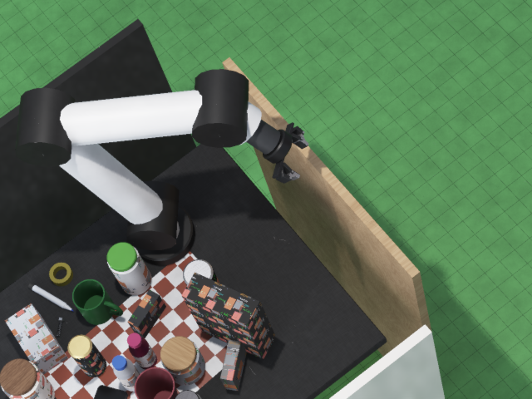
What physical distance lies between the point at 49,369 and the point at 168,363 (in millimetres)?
301

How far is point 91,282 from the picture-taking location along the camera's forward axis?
11.937 ft

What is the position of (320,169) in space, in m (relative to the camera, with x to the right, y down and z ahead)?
(0.114, -0.063, 3.506)

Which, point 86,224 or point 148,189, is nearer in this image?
point 148,189

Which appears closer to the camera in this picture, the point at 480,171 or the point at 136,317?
the point at 136,317

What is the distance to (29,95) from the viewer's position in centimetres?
324.9

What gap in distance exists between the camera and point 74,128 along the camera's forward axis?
10.598 ft

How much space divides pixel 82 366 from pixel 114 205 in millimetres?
354

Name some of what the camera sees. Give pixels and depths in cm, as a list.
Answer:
- box (229, 314): 340.9 cm

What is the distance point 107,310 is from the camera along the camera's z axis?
3.650 m

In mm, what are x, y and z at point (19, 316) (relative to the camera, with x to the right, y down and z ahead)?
(-534, 253, 3633)

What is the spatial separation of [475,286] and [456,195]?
0.886 feet

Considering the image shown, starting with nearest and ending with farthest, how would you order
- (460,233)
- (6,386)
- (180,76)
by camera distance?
(6,386)
(460,233)
(180,76)

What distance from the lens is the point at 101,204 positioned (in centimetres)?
420.3

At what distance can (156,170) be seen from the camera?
13.944 feet

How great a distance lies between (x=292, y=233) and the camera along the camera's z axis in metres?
3.700

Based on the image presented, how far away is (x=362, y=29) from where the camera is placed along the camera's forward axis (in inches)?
190.03

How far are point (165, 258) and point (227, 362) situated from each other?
302 mm
